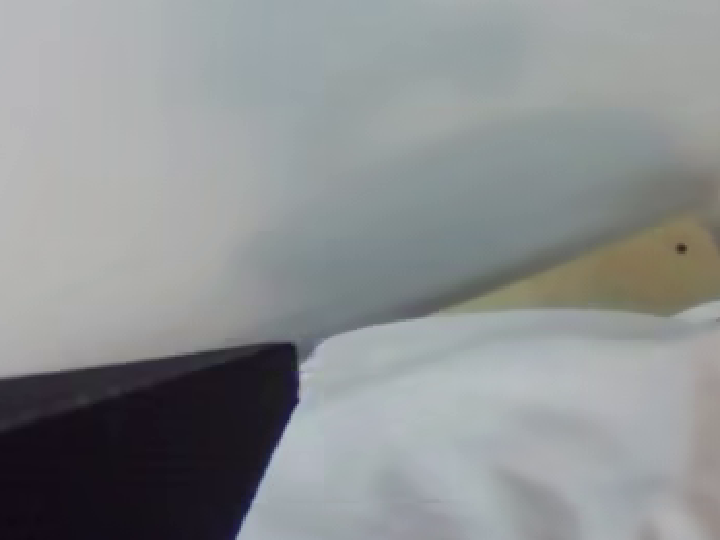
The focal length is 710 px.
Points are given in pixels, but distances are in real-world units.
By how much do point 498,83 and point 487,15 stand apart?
5.0 centimetres

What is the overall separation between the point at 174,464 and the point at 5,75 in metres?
0.301

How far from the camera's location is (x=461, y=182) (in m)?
0.451

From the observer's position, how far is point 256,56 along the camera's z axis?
1.127 ft

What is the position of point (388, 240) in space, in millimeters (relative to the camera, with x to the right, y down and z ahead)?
(19, -20, 473)

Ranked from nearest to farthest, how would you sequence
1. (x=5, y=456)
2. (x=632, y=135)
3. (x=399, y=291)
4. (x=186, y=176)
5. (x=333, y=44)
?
(x=5, y=456)
(x=333, y=44)
(x=186, y=176)
(x=632, y=135)
(x=399, y=291)

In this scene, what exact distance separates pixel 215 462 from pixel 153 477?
1.3 cm

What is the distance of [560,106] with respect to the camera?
1.389 ft

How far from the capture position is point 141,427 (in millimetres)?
72

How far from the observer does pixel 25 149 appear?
0.344 m

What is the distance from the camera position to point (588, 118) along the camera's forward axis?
0.437 metres

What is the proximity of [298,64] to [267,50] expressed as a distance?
20mm

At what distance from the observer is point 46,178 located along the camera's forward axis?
36.2cm

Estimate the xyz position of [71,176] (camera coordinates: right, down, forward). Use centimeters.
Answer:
(-16.1, -4.6, 36.6)

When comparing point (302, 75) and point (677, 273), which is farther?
point (677, 273)

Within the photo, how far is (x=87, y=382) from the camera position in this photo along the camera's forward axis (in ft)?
0.237

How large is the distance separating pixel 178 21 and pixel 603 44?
0.808 ft

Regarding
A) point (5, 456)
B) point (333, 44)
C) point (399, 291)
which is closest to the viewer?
point (5, 456)

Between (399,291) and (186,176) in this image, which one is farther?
(399,291)

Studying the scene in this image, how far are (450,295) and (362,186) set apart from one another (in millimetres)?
148

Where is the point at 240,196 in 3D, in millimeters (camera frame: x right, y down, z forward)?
(-71, -41, 411)

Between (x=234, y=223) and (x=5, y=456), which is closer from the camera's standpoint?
(x=5, y=456)

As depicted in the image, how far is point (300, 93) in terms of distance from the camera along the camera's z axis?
36.7 cm
